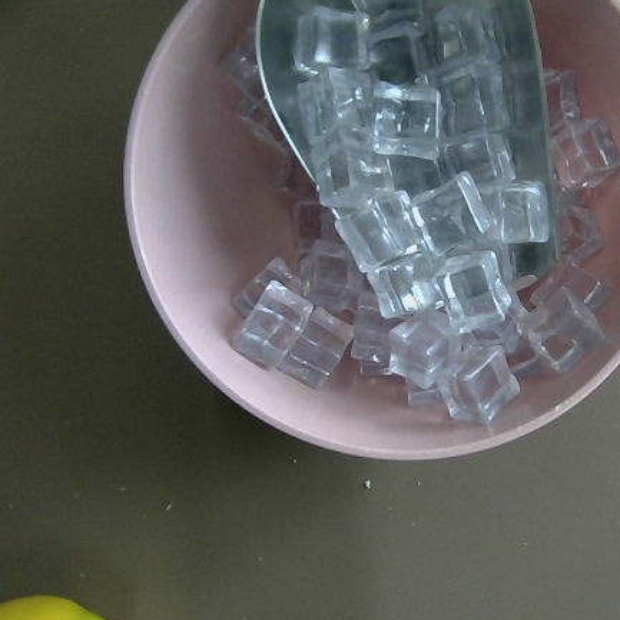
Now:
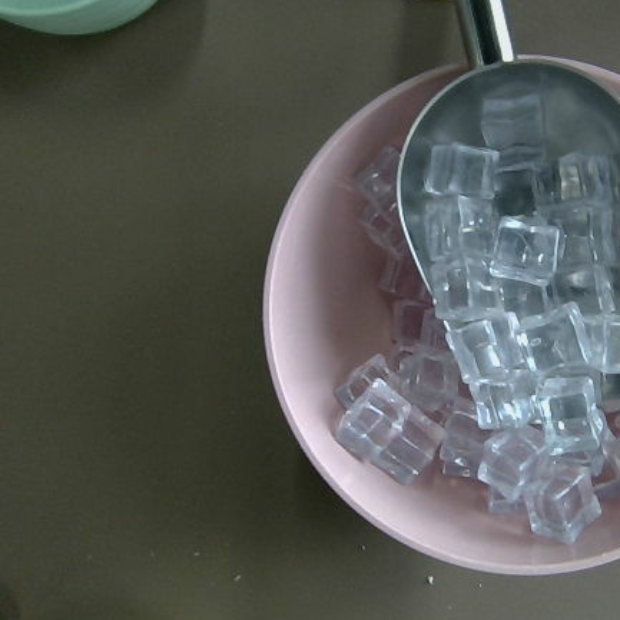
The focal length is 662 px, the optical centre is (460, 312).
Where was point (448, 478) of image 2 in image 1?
[368, 379]
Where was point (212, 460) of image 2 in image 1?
[125, 392]
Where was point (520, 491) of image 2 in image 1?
[433, 378]
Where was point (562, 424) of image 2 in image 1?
[468, 303]
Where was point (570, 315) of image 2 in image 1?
[459, 183]
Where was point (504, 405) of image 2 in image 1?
[406, 291]
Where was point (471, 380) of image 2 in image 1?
[368, 268]
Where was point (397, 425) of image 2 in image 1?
[299, 328]
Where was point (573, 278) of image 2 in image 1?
[466, 148]
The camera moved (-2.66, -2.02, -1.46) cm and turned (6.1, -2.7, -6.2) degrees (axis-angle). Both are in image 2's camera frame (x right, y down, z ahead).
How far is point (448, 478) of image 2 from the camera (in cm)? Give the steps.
Match in image 1: (368, 379)
Lens distortion: small
Without the rotation = (368, 379) rotated by (-6.1, 2.7, 6.2) degrees = (388, 442)
Parallax in x = 388 - 448 = -60 px
Pixels from centre = 388 - 460 = -72 px
Depth = (focal length * move right - pixels from centre * move ahead) / parallax = (662 * (-2.66) - (-72) * (-1.46)) / (-60) = (-1760.92 - 105.12) / (-60) = -1866.04 / (-60) = 31.1 cm
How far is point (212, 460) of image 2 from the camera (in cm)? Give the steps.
Match in image 1: (125, 392)
Lens distortion: small
Without the rotation = (125, 392) rotated by (-6.1, 2.7, 6.2) degrees = (148, 427)
Parallax in x = 148 - 212 = -64 px
Pixels from centre = 148 - 460 = -312 px
Depth = (focal length * move right - pixels from centre * move ahead) / parallax = (662 * (-2.66) - (-312) * (-1.46)) / (-64) = (-1760.92 - 455.52) / (-64) = -2216.44 / (-64) = 34.6 cm
